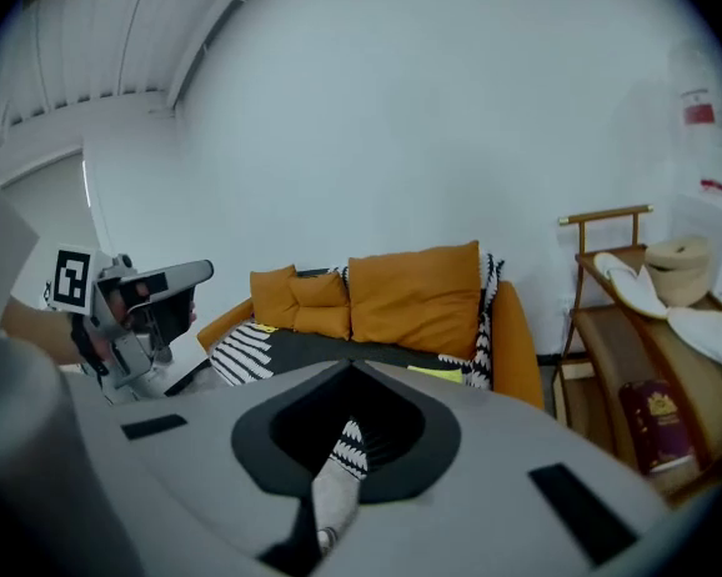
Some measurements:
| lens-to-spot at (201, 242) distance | 1614 mm |
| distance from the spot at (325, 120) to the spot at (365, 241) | 599 mm |
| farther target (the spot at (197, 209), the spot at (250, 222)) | The spot at (197, 209) |
